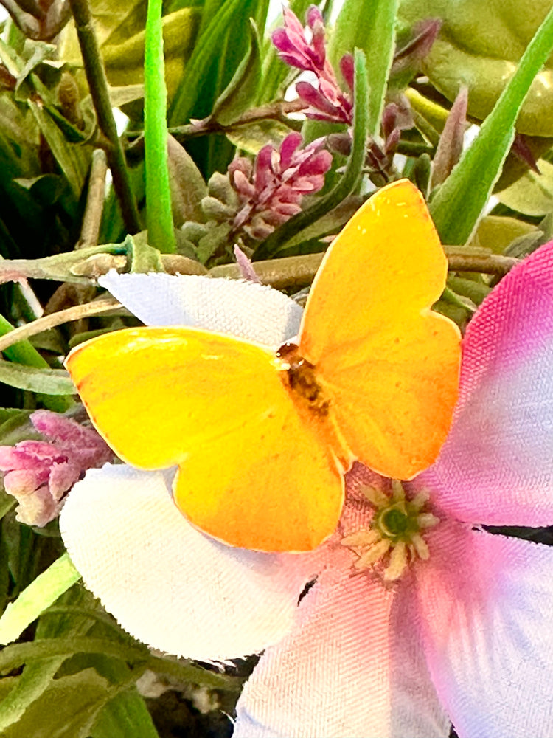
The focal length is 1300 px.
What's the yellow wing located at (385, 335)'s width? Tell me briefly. Something like 1.9 cm.
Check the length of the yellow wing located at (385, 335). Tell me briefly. Looks like 3.5 cm.
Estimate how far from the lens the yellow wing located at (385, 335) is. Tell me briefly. About 15.8 cm from the camera.
